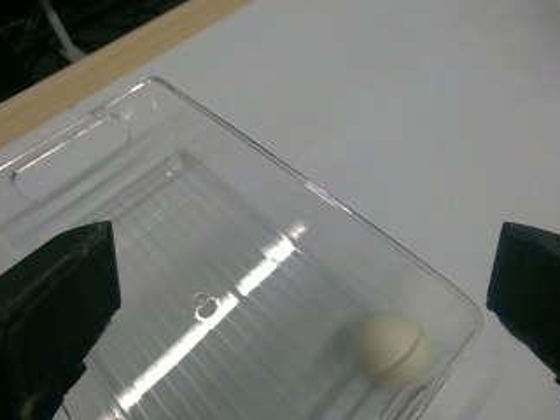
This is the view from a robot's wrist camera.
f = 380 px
<question>I'm about to grab the white ball at (x=394, y=352). How wide is it in inches?</question>
<answer>1.4 inches</answer>
<question>Give me the direct distance from the white ball at (x=394, y=352) to the tray at (x=259, y=270). Answer in inches.</question>
<answer>4.2 inches</answer>
<question>How far is the white ball at (x=394, y=352) from me, looking through this camera in inches?</question>
<answer>7.5 inches</answer>
<question>What's the distance from my viewpoint to the tray at (x=259, y=270) in inches?</question>
<answer>10.4 inches</answer>
